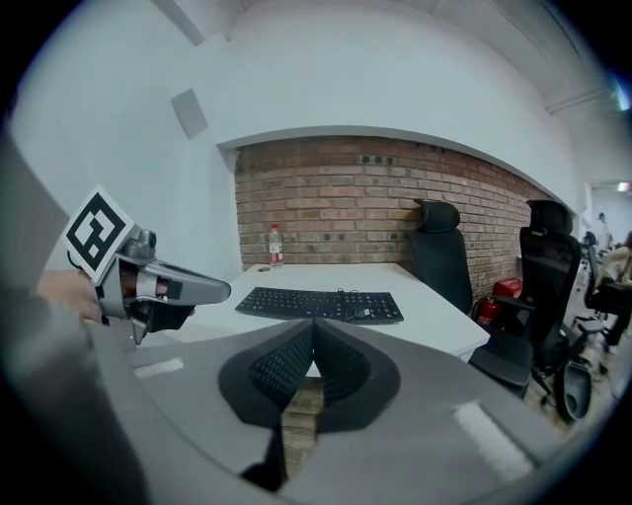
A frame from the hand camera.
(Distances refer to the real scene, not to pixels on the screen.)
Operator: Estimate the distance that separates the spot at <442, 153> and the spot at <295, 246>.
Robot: 1044 millimetres
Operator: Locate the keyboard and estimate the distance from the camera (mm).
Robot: <321, 304>, 391 millimetres
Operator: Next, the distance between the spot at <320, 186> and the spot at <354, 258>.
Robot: 421 millimetres
